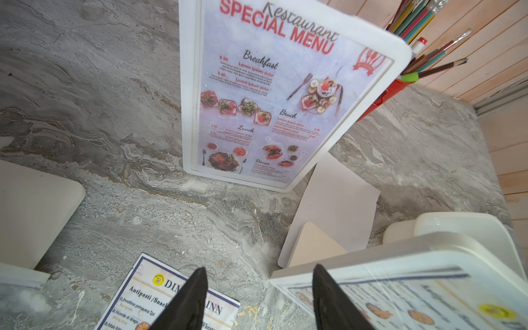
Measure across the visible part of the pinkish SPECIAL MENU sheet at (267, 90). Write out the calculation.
Real span ≈ 14.1 cm
Edges: (201, 88), (362, 95)
Apparent span = √((362 − 201)² + (95 − 88)²) = 161 px
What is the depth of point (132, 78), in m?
0.284
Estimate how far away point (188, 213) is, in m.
0.255
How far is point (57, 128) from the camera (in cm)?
23.9
